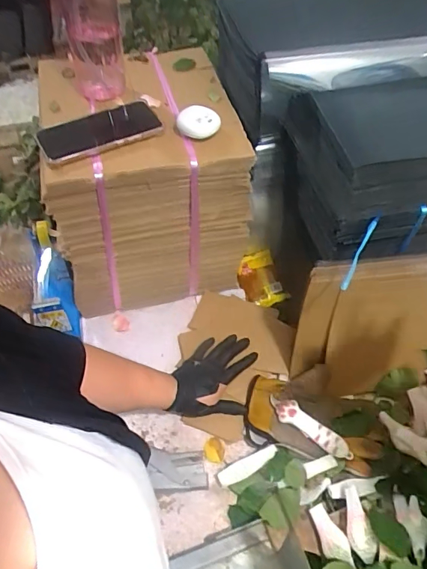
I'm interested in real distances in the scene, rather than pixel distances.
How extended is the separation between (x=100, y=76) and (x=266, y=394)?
531 mm

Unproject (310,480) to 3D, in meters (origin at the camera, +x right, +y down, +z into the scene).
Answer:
(0.130, 0.262, 0.592)

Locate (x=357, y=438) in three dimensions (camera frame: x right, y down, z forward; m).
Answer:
(0.205, 0.219, 0.631)

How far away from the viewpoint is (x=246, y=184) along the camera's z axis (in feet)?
2.115

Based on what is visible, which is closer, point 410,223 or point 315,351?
point 410,223

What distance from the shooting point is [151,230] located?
2.114 feet

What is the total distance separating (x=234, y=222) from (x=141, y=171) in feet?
0.587

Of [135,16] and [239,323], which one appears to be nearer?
[239,323]

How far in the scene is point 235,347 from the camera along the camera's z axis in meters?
0.729

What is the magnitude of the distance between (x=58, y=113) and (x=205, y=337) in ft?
1.333

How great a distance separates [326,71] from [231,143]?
6.55 inches

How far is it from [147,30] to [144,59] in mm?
542

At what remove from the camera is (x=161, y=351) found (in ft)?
2.437

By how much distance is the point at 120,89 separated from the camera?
2.137 feet

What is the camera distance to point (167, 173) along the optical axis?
1.894 feet

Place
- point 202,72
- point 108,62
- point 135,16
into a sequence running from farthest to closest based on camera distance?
point 135,16 > point 202,72 > point 108,62

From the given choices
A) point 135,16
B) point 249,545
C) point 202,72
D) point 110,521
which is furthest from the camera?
point 135,16

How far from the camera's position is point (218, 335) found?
0.742 metres

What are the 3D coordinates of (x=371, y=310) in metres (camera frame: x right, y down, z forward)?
(0.221, 0.036, 0.620)

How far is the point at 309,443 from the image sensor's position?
0.623 m

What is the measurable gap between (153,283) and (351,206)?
0.352 metres

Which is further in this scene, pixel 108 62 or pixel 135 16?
pixel 135 16

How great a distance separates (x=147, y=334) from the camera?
75.9 centimetres
